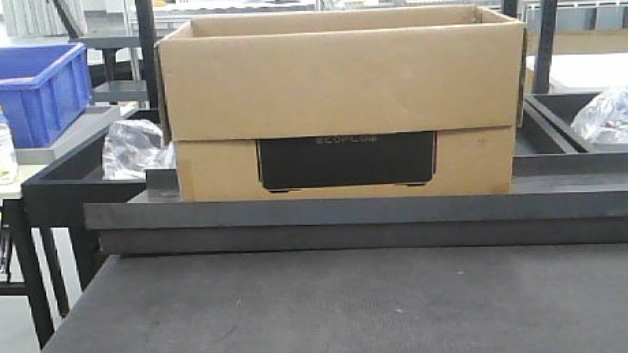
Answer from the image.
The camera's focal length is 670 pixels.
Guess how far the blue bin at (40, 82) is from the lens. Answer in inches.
57.2 inches.
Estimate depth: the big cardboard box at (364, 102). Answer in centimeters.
Estimated at 85.8 centimeters.
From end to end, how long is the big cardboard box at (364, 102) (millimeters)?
That's around 452 millimeters.
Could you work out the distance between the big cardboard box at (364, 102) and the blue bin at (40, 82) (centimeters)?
It comes to 89.3 centimeters.
